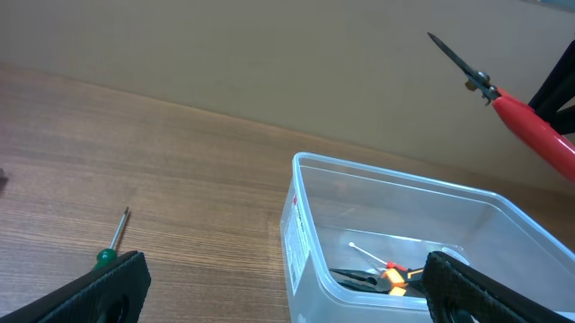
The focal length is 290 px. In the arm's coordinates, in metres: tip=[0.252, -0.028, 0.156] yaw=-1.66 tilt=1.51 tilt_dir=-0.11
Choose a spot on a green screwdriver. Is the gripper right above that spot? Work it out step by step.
Green screwdriver: pixel (106, 252)
Where the gripper would land: below the picture
Gap right in the picture ≈ -0.118 m
Gap up in the picture ≈ 0.115 m
Picture right, in the arm's axes = (cos(yaw), sin(yaw)) = (cos(-1.66), sin(-1.66)) = (-0.089, -0.996)
Picture up, in the arm's axes = (-sin(yaw), cos(yaw)) = (0.996, -0.089)
Move = gap right * picture right + gap up * picture up = -0.118 * (-0.089, -0.996) + 0.115 * (0.996, -0.089) = (0.125, 0.107) m
New position = tip + move = (0.252, -0.028) + (0.125, 0.107) = (0.377, 0.079) m
Length of the move = sqrt(0.125^2 + 0.107^2) = 0.165 m
Lined up (within 0.02 m)? 0.165 >= 0.02, so no
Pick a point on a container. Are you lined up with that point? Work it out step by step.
Container: pixel (406, 215)
Where the gripper would land: below the picture
Gap right in the picture ≈ 0.208 m
Gap up in the picture ≈ 0.244 m
Picture right, in the arm's axes = (cos(yaw), sin(yaw)) = (cos(-1.66), sin(-1.66)) = (-0.089, -0.996)
Picture up, in the arm's axes = (-sin(yaw), cos(yaw)) = (0.996, -0.089)
Move = gap right * picture right + gap up * picture up = 0.208 * (-0.089, -0.996) + 0.244 * (0.996, -0.089) = (0.225, -0.229) m
New position = tip + move = (0.252, -0.028) + (0.225, -0.229) = (0.477, -0.257) m
Length of the move = sqrt(0.225^2 + (-0.229)^2) = 0.321 m
Lined up (within 0.02 m)? 0.321 >= 0.02, so no
